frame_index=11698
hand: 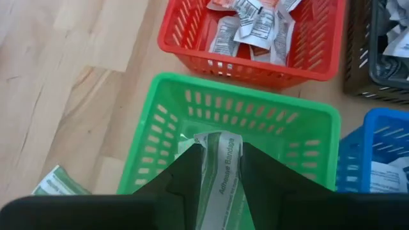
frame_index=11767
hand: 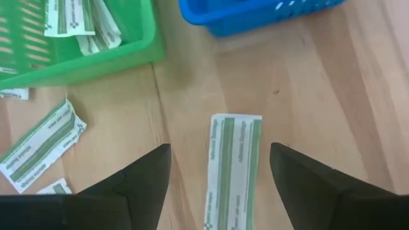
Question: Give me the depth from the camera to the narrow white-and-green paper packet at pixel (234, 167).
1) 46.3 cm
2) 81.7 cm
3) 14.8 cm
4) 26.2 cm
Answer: 3

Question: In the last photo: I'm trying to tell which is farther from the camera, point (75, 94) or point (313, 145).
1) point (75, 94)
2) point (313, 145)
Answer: 1

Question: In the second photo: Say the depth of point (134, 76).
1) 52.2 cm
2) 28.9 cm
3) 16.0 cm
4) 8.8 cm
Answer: 3

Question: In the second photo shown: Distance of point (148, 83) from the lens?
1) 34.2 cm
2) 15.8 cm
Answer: 2

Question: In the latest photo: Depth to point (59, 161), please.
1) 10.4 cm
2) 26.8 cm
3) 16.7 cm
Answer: 3

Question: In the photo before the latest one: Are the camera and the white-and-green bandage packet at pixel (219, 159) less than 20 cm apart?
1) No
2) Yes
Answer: 2

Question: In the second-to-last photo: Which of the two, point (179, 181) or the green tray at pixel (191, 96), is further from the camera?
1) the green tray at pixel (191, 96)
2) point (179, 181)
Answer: 1

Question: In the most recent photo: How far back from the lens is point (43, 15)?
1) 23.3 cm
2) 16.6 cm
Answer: 2

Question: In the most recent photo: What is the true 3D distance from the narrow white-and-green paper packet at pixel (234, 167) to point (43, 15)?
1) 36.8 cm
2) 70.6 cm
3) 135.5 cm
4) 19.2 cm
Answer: 4

